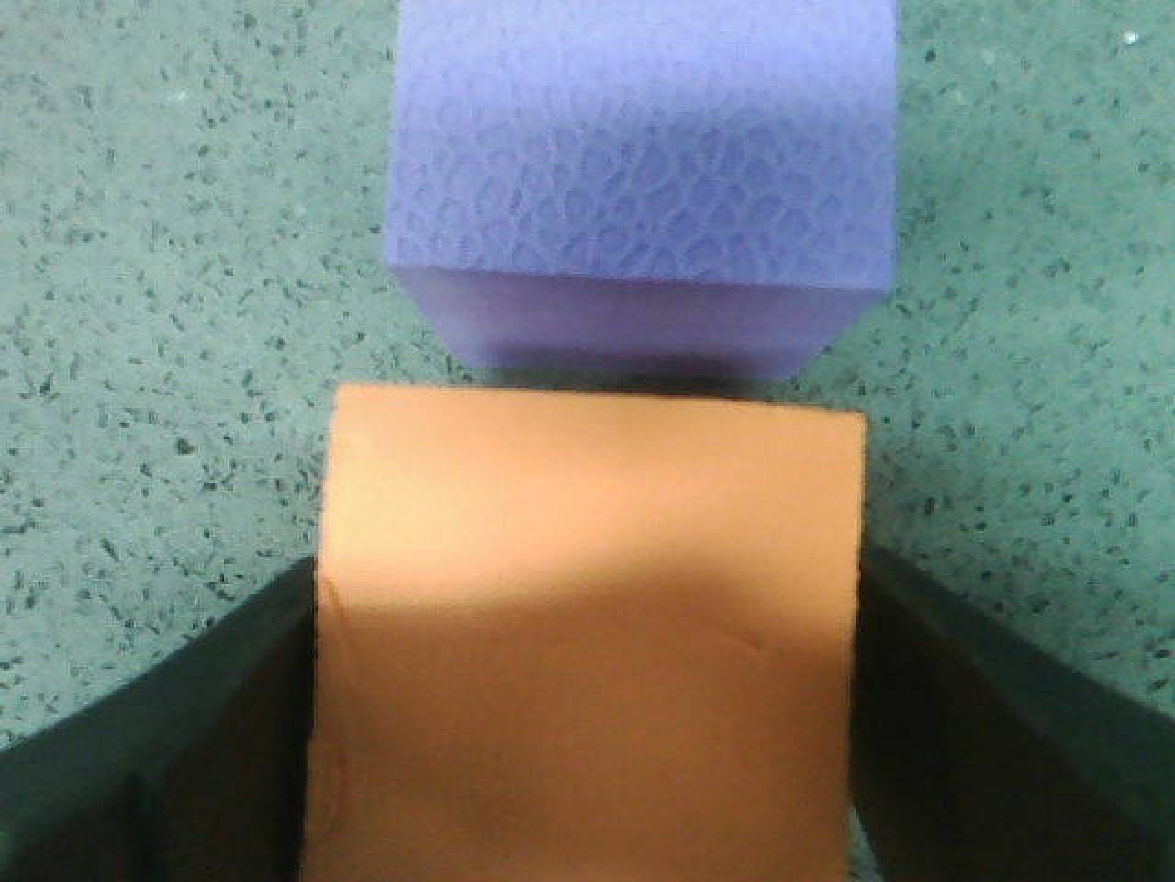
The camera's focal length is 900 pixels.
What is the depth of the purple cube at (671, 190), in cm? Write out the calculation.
Physical size ≈ 6.0 cm
Edges: (388, 190), (895, 190)
Size in the image = 895 - 388 = 507 px
Distance from the camera = focal length × physical size / size in the image = 900 × 6.0 / 507 = 10.7 cm
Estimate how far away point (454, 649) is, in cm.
9.8
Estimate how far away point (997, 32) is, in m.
0.172
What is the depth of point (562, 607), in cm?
9.9
